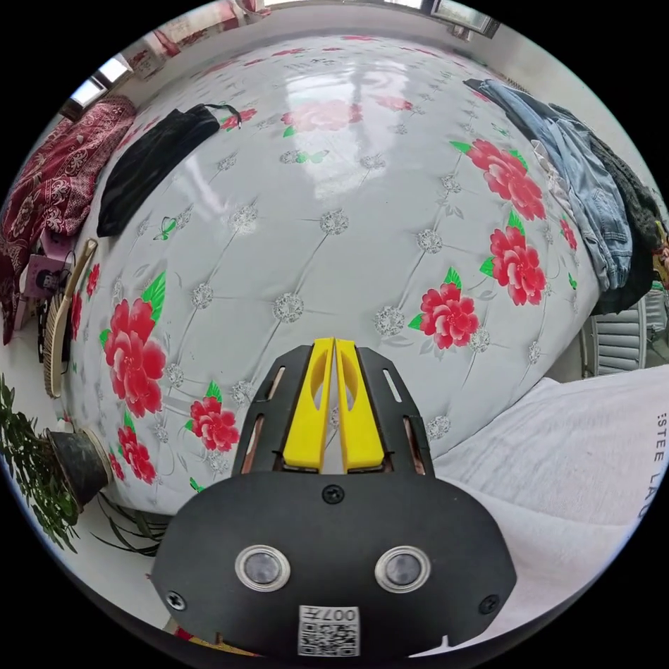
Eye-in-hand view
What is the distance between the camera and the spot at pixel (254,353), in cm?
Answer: 23.4 cm
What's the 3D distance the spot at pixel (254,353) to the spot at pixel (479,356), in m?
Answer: 0.291 m
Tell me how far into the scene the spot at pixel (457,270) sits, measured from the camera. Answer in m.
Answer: 0.228 m
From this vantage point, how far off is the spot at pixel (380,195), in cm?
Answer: 23.2 cm
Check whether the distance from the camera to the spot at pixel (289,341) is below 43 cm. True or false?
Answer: True
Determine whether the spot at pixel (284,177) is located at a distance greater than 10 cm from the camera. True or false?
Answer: True
